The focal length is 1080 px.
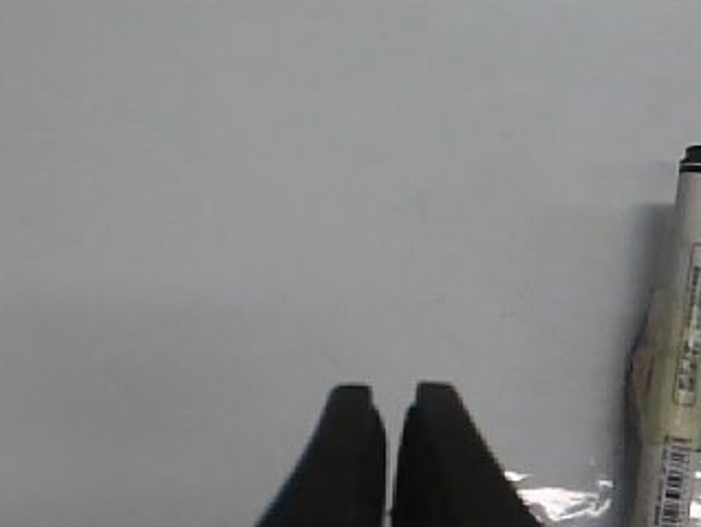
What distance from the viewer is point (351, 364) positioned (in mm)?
322

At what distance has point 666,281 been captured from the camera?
303mm

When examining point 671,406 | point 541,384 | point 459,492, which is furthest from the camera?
point 541,384

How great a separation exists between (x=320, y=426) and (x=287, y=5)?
24.5 centimetres

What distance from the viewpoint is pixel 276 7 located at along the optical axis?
329 millimetres

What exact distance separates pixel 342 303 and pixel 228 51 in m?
0.084

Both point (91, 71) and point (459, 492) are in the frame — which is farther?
point (91, 71)

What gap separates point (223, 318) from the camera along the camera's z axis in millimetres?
323

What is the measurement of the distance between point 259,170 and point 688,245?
0.126 m

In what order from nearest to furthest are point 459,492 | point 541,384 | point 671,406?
point 459,492 → point 671,406 → point 541,384

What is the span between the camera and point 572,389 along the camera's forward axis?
321 mm

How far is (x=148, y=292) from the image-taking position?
32.4cm

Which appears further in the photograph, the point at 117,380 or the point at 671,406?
the point at 117,380

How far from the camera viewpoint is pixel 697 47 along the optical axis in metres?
0.326

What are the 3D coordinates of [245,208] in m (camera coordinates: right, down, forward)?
(-0.031, -0.017, 0.326)

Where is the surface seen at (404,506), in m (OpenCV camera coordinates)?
(0.005, 0.022, 0.100)

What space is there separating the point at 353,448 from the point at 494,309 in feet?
0.748

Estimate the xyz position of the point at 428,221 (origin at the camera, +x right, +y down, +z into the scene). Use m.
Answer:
(0.023, -0.013, 0.325)

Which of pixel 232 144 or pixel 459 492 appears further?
pixel 232 144

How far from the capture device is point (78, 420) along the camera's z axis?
0.322 m

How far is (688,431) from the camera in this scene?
295 millimetres

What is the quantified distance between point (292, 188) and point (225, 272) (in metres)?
0.031
